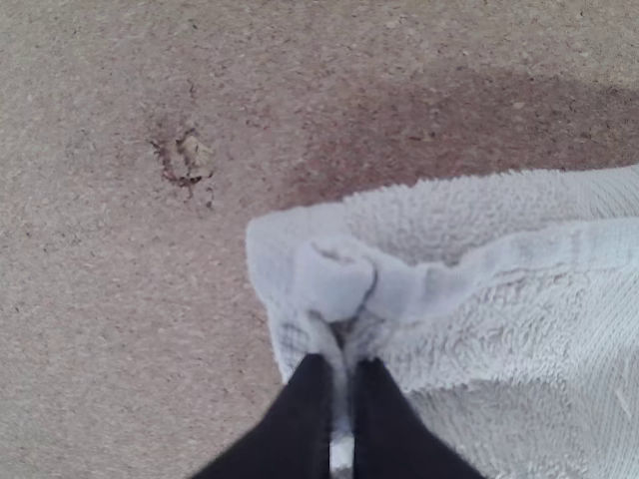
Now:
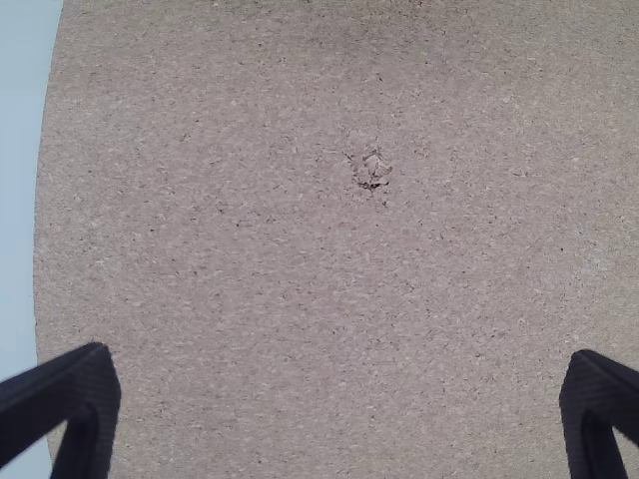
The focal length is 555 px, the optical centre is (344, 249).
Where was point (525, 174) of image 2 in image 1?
[431, 136]
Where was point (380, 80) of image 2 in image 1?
[195, 28]
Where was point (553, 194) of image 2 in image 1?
[481, 163]
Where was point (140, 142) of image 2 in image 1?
out of view
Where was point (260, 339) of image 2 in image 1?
[90, 386]
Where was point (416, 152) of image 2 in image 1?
[249, 123]
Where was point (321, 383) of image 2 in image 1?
[167, 439]
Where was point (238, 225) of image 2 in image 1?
[45, 250]
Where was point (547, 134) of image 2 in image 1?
[466, 69]
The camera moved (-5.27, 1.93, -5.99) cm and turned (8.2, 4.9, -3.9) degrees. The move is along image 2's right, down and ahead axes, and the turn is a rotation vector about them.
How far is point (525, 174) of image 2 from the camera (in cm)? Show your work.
In image 1: (431, 136)
Lens distortion: too large to triangulate
Depth ≈ 17.9 cm
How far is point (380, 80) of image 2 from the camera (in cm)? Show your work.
In image 1: (195, 28)
Lens distortion: too large to triangulate
Depth ≈ 17.6 cm
